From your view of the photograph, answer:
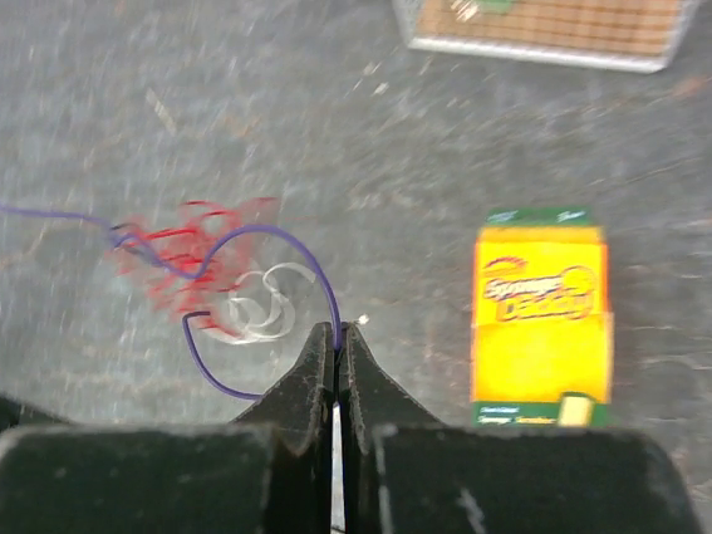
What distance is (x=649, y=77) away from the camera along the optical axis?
36.8 centimetres

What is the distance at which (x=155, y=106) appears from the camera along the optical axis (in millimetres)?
500

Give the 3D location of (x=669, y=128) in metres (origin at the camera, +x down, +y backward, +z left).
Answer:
(-0.098, -0.355, -0.224)

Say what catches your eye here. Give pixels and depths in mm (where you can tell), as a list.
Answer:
- white cable (275, 328)
- blue cable (299, 245)
- yellow sponge box (541, 309): 282 mm
- red cable (182, 248)

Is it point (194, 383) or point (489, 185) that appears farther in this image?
point (194, 383)

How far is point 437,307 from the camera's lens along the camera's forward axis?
0.37 metres

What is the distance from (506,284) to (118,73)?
0.47 meters

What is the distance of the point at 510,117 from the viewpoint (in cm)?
39.0

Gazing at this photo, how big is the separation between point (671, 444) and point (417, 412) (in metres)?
0.30

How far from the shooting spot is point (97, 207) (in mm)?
486

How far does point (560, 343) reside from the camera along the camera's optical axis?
0.903 feet

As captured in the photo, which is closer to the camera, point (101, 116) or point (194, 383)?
point (194, 383)

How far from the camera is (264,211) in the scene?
1.412 ft

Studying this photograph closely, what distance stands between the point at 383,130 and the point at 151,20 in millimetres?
315

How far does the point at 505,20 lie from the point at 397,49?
0.303 ft

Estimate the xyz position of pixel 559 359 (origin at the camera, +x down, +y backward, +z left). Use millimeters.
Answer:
(52, -273, -113)

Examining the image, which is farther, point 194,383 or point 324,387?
point 194,383

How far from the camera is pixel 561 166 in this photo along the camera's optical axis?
0.37 m
